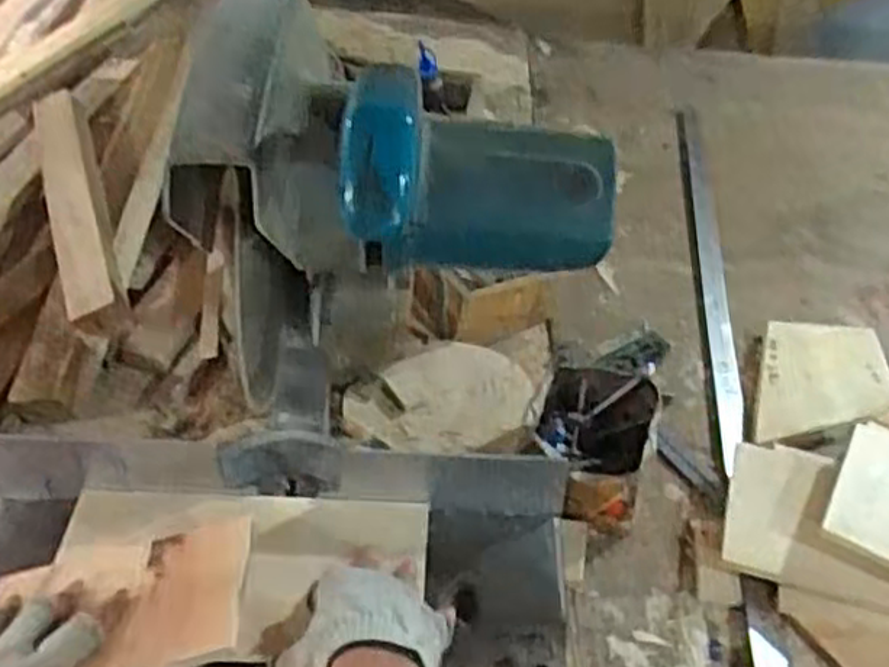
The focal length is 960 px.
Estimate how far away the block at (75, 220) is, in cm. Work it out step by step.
Opposite edges: (53, 92), (98, 314)
True size: about 23.9 cm
Size in the image = sqrt((98 - 53)^2 + (314 - 92)^2) = 227 px
Depth = focal length * true size / size in the image = 960 * 23.9 / 227 = 101.1 cm
